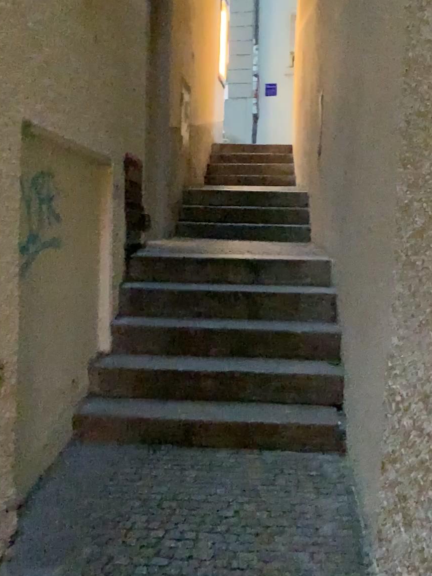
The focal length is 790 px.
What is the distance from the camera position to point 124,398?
13.8ft

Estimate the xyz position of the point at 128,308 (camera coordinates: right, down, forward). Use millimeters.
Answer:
(-534, 126, 4850)

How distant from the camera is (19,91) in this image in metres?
2.84

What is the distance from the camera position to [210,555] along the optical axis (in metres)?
2.77

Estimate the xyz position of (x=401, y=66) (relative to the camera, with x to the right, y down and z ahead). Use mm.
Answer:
(586, -703, 2488)

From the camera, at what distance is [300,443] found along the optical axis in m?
3.94

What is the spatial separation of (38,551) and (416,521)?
4.59 ft

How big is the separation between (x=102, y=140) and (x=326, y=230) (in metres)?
1.52

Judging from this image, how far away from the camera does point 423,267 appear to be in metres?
2.06

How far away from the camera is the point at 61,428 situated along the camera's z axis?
3945 mm

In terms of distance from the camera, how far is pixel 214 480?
3.43m

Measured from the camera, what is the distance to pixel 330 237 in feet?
15.3

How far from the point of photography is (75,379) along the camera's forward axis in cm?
418

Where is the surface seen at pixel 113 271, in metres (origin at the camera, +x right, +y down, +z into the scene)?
(-0.62, -0.10, 4.81)

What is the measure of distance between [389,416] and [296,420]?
1454 mm
